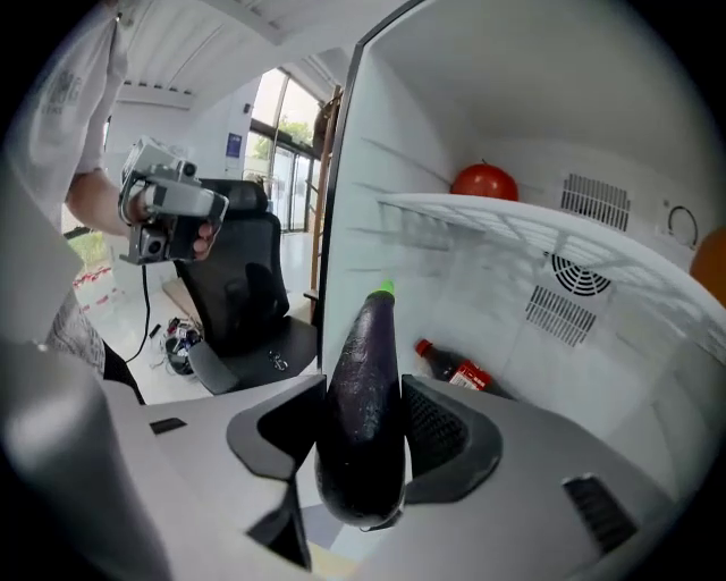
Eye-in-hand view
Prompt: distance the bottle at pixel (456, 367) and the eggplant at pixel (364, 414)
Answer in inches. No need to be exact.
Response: 8

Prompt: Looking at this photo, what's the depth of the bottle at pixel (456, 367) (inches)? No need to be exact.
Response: 9

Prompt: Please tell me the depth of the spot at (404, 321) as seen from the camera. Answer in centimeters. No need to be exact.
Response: 26

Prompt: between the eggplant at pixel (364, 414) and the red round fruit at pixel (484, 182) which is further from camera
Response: red round fruit

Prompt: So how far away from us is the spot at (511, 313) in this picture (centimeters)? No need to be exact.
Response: 19

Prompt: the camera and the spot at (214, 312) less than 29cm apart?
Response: No

